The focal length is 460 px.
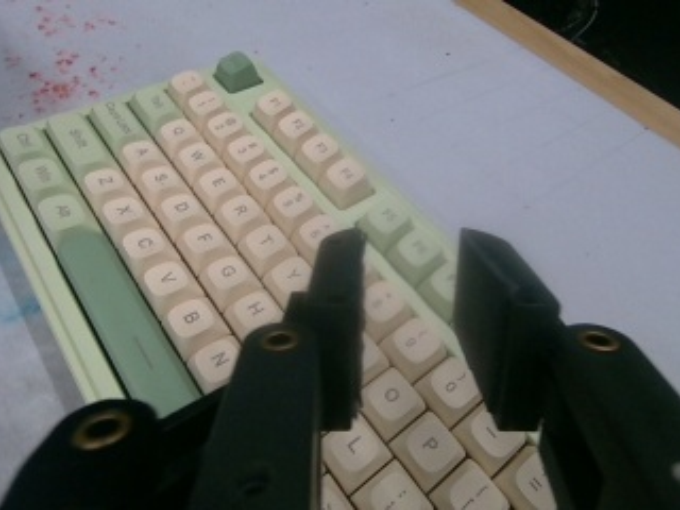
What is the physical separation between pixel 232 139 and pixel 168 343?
98mm

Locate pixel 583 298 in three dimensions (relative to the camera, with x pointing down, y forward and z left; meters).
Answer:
(0.022, 0.220, -0.121)

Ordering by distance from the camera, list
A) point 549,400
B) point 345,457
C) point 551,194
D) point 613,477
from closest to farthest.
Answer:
point 613,477, point 549,400, point 345,457, point 551,194

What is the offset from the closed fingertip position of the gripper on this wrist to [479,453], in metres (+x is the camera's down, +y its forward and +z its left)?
(0.055, 0.027, -0.026)

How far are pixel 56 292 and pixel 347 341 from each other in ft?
0.454

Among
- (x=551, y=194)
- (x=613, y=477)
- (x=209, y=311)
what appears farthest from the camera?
(x=551, y=194)

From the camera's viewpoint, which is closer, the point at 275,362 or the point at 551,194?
the point at 275,362

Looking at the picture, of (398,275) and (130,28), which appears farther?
(130,28)

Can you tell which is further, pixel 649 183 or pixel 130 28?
pixel 130 28

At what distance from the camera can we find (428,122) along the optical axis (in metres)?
0.295

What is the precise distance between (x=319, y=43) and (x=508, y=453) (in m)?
0.301

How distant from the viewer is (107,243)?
18.0cm

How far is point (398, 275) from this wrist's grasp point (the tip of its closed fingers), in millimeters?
69

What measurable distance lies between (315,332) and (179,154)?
0.515ft

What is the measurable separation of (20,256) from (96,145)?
56 millimetres

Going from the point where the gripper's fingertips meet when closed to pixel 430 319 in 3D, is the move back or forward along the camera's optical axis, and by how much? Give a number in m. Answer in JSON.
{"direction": "forward", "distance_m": 0.055}

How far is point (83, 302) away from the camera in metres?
0.165

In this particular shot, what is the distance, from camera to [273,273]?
173 mm

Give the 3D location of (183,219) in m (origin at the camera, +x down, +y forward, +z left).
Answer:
(-0.014, 0.185, 0.060)

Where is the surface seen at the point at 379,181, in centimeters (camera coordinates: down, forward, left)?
(-3.3, 20.7, -1.8)

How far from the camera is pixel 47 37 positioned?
0.299 m

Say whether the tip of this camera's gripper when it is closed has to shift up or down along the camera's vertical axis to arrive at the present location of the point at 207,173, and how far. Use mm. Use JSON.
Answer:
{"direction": "up", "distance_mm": 41}

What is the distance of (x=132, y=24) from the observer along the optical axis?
12.62 inches

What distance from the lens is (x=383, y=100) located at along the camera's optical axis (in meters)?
0.304

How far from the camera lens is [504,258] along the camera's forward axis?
0.087 meters

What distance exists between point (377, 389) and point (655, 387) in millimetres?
99

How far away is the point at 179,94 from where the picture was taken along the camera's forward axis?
230 mm
